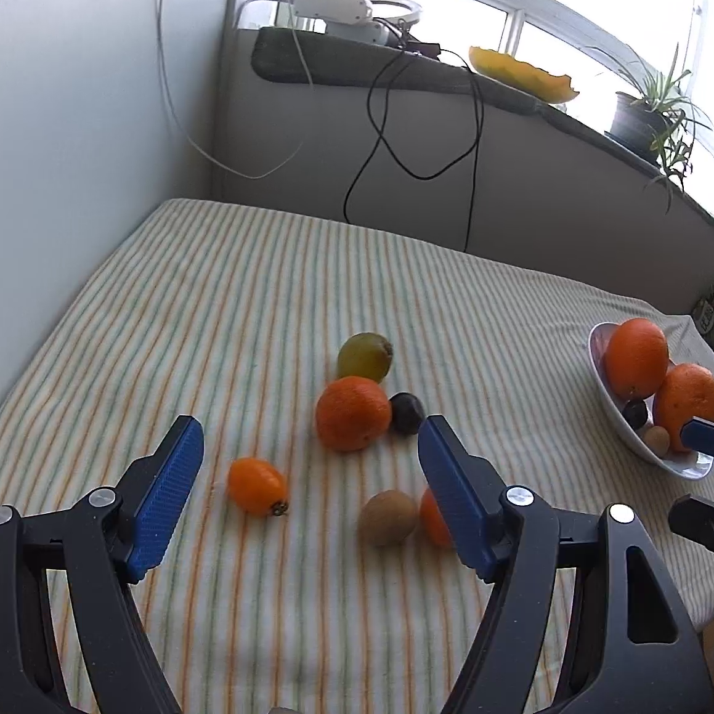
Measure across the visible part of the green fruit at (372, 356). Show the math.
True span ≈ 3.1 cm
Edge pixels: (339, 353), (391, 359)
Span in pixels = √((391 - 339)² + (359 - 353)²) = 52 px
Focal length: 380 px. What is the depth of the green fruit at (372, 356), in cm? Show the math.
Depth = focal length · true span / span in pixels = 380 · 3.1 / 52 = 22.7 cm
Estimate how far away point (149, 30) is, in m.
0.240
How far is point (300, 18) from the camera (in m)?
0.454
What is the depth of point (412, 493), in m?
0.177
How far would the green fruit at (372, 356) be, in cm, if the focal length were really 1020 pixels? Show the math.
Depth = focal length · true span / span in pixels = 1020 · 3.1 / 52 = 60.8 cm
